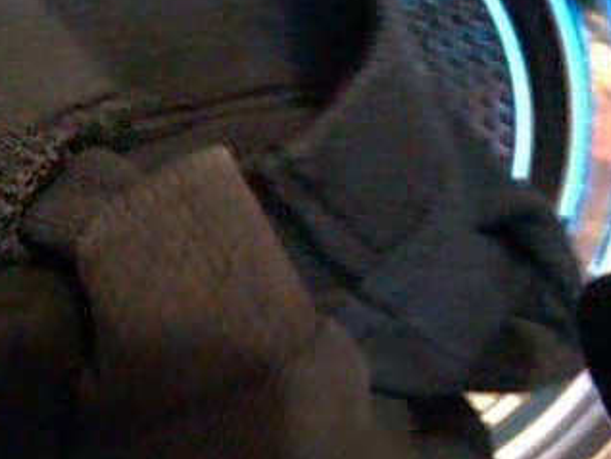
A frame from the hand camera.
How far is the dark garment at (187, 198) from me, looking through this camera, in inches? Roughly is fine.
around 4 inches
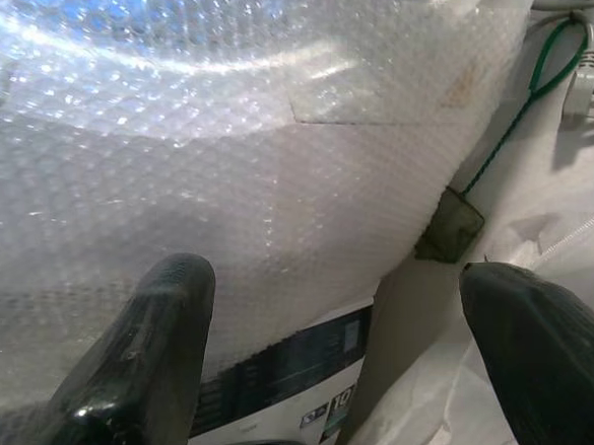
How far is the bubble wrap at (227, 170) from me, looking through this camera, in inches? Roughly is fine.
around 9 inches
